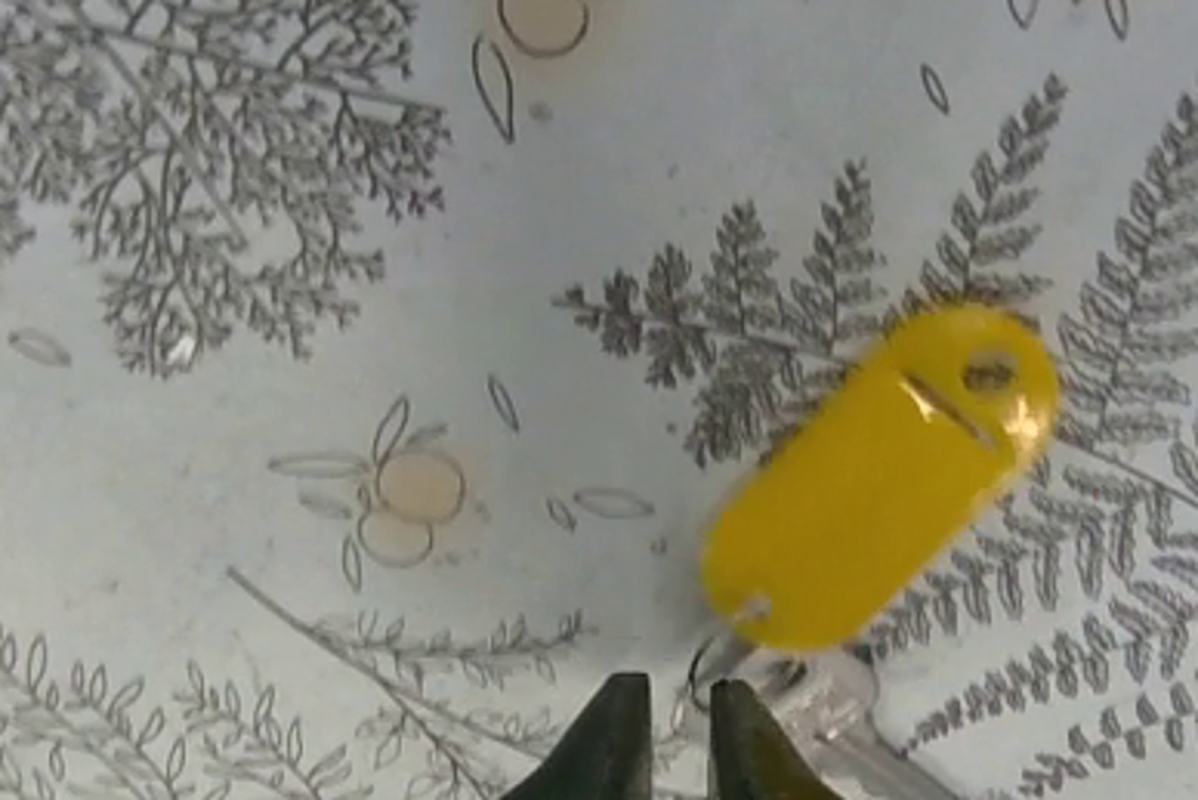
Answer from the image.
Prompt: How long is the yellow key from one end to the other?
Response: ~5.0 cm

Prompt: What's the camera's distance to the yellow key?
Response: ~14.0 cm

